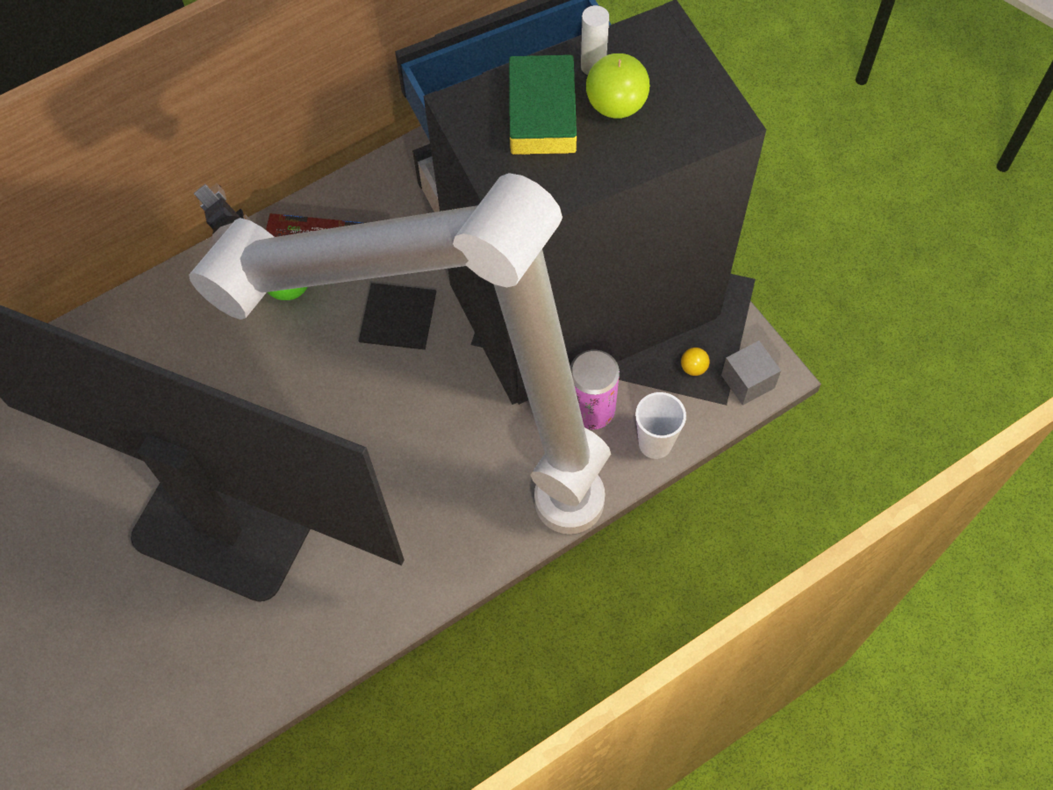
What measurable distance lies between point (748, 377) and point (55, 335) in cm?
90.2

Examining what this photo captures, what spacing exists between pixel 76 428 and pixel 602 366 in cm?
67.4

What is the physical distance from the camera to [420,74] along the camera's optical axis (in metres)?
1.680

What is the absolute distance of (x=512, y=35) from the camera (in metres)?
1.696

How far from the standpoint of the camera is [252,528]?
5.519 feet

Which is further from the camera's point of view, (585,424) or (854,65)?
(854,65)

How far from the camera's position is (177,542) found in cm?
167.6

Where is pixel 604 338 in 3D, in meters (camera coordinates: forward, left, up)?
(1.705, -0.106, 0.077)

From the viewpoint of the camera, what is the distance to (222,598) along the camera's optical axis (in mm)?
1652

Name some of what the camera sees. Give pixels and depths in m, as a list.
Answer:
- cylinder (593, 36): 1.410 m
- tile (397, 316): 1.825 m

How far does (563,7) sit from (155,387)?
0.789 metres

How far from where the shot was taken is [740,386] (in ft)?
5.686

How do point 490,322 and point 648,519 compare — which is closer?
point 490,322

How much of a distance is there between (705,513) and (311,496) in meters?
1.225

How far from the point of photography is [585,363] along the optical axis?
1.655m

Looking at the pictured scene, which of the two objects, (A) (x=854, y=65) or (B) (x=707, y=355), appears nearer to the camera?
(B) (x=707, y=355)

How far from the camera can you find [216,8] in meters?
1.631

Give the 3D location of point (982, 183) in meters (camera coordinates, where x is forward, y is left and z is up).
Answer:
(2.793, -1.016, 0.470)
